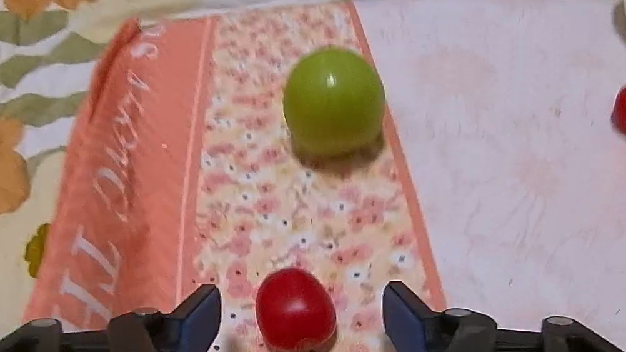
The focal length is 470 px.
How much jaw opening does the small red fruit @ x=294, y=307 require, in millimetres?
29 mm
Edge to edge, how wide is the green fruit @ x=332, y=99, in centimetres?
5.0 cm
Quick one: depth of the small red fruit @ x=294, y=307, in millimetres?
169 mm
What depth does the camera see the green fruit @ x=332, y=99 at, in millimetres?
214 mm
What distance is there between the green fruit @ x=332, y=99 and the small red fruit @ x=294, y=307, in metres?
0.098 m
